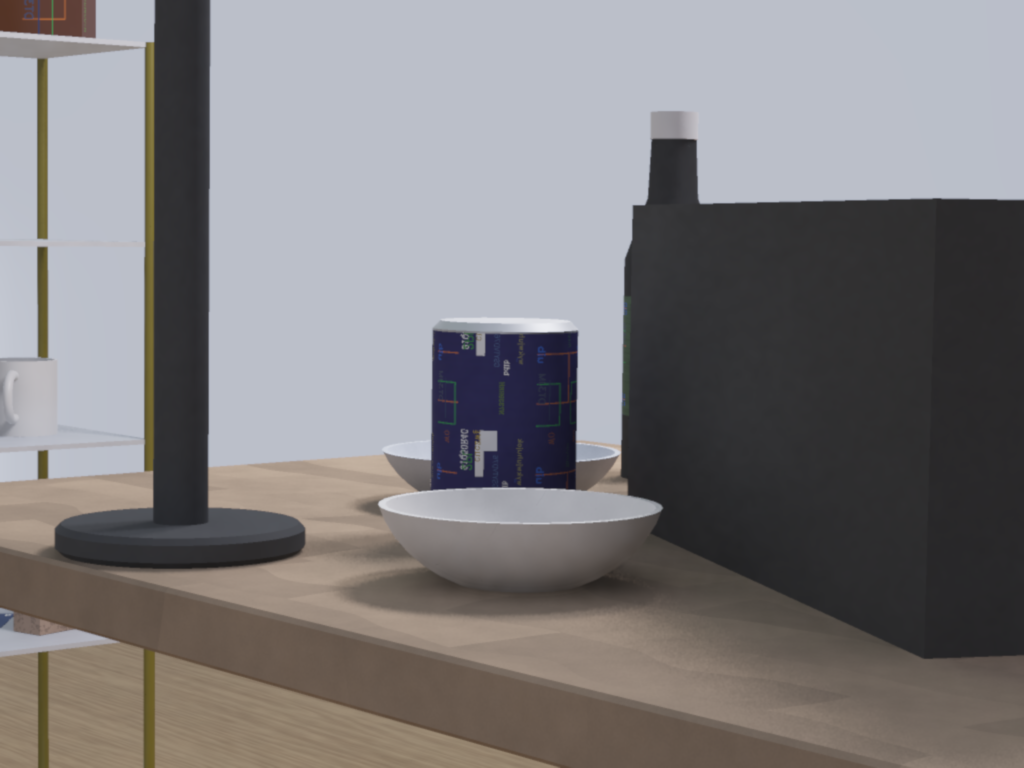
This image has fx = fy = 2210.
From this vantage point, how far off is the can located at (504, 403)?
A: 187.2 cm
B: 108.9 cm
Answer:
B
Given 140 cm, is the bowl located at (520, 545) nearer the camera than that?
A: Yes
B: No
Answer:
A
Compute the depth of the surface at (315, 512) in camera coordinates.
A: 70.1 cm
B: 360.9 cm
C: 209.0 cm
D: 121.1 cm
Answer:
D
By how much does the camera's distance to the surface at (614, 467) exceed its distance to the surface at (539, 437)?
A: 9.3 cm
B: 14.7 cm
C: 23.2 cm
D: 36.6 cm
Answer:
D
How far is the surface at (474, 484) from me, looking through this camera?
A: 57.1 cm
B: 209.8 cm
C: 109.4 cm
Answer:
C
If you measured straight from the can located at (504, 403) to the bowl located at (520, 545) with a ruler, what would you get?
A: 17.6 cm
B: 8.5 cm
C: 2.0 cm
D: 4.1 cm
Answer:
A
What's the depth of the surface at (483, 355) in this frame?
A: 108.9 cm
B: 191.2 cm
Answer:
A
